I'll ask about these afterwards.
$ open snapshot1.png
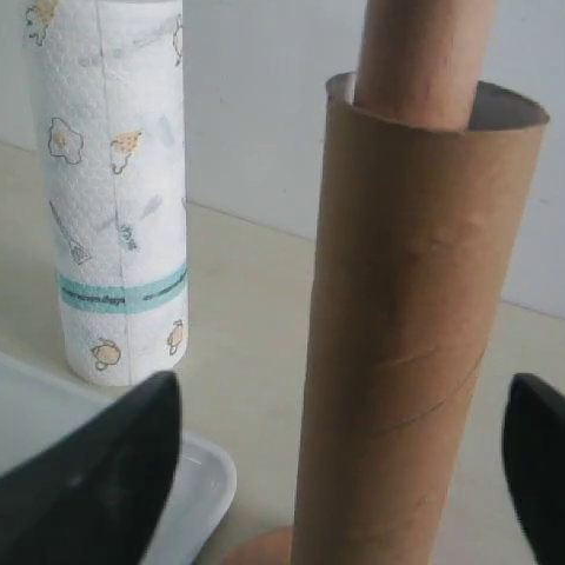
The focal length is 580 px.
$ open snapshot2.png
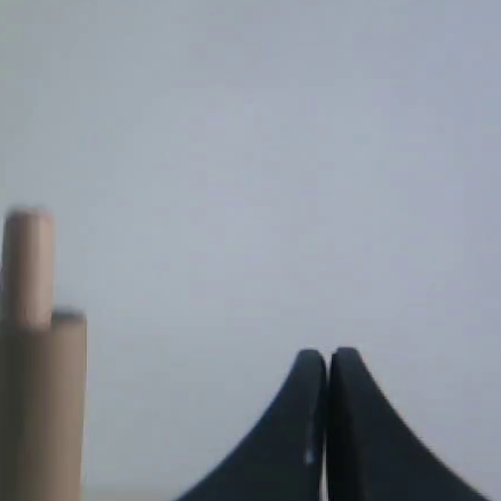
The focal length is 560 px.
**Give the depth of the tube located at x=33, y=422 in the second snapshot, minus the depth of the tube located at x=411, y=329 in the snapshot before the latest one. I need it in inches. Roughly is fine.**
6 inches

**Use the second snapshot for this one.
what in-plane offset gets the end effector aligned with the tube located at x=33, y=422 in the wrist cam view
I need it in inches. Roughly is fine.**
Left by 6 inches / down by 5 inches

